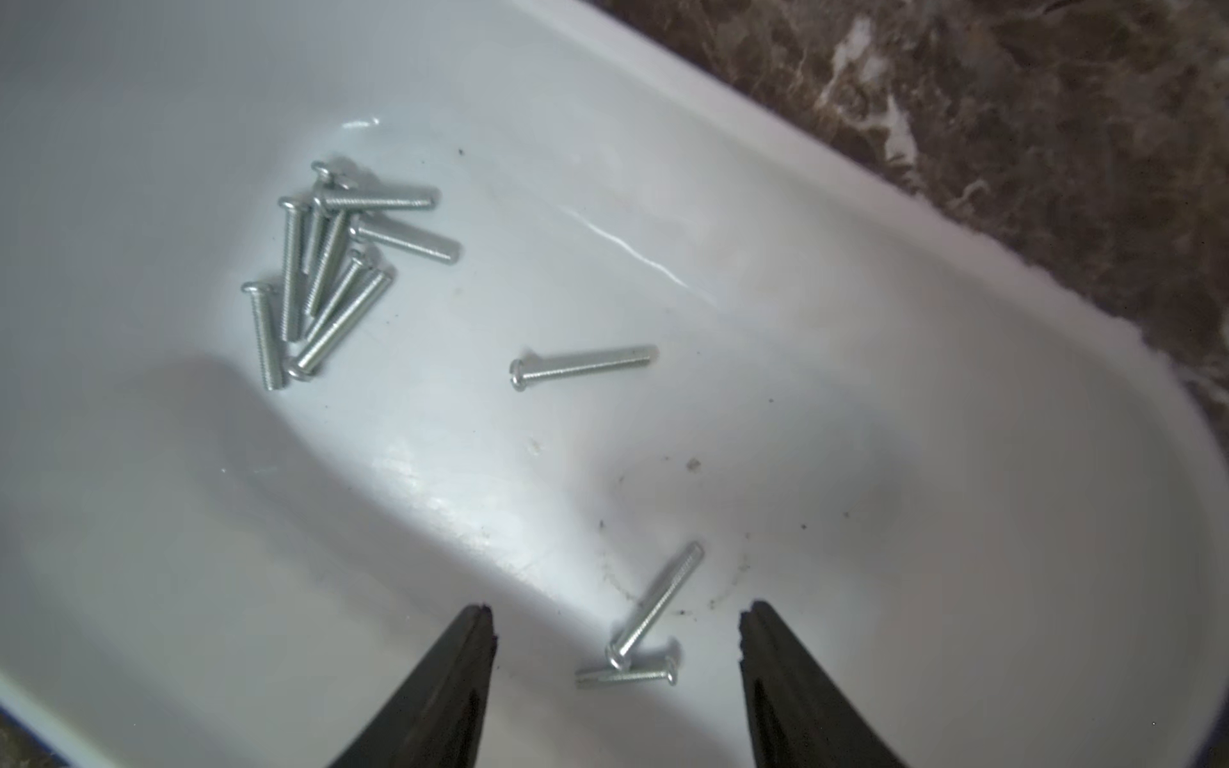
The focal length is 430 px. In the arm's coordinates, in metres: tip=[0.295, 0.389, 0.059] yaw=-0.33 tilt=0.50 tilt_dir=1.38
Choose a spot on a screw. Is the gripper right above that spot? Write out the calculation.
Screw: pixel (672, 580)
Spot straight below the gripper: (622, 560)
Error right in the picture ≈ 0.016 m
Error up in the picture ≈ -0.005 m
Picture right, in the arm's axes = (cos(yaw), sin(yaw)) = (cos(-0.33), sin(-0.33)) = (0.946, -0.324)
Picture up, in the arm's axes = (-sin(yaw), cos(yaw)) = (0.324, 0.946)
Move = error right × picture right + error up × picture up = 0.016 × (0.946, -0.324) + (-0.005) × (0.324, 0.946) = (0.014, -0.010) m
Goal = tip + move = (0.295, 0.389) + (0.014, -0.010) = (0.309, 0.379) m
Length of the move = √(0.014² + (-0.010)²) = 0.017 m
Lined up (within 0.02 m)? 0.017 < 0.02, so yes
